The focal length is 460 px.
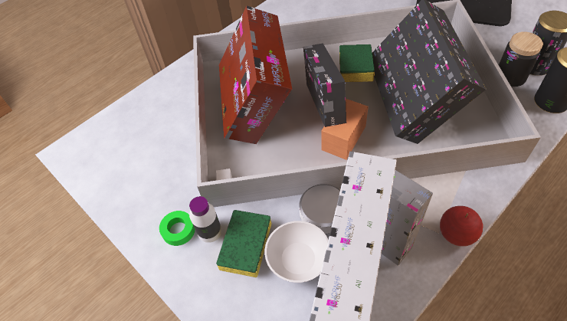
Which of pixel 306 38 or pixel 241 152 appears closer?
pixel 241 152

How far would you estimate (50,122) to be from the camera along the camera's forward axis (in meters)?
2.02

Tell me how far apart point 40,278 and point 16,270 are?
10.3 centimetres

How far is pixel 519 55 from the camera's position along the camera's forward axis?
0.91 meters

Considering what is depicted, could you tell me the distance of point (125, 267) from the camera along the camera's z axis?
1.60 meters

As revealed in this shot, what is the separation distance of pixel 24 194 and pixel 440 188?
162.2 cm

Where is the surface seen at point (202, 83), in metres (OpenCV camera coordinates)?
(-0.177, -0.168, 1.010)

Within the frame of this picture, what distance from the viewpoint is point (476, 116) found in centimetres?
93.3

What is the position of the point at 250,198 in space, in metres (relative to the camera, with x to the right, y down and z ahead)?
(-0.059, 0.068, 0.842)

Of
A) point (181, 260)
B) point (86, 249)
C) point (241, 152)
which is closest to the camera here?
point (181, 260)

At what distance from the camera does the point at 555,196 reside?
166.1 cm

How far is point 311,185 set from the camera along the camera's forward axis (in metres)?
0.84

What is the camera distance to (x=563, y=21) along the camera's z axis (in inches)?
35.61

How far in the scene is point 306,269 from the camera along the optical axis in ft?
2.52

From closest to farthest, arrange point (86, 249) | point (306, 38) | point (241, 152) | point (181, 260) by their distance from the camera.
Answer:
point (181, 260) < point (241, 152) < point (306, 38) < point (86, 249)

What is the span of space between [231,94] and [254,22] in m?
0.14

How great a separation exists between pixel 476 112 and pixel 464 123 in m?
0.04

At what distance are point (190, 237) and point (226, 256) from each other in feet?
0.29

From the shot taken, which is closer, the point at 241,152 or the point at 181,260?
the point at 181,260

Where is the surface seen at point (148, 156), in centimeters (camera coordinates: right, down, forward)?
(-27.2, -0.8, 92.9)

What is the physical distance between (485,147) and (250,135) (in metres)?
0.43

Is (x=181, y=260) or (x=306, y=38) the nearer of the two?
(x=181, y=260)

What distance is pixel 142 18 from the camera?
1739mm
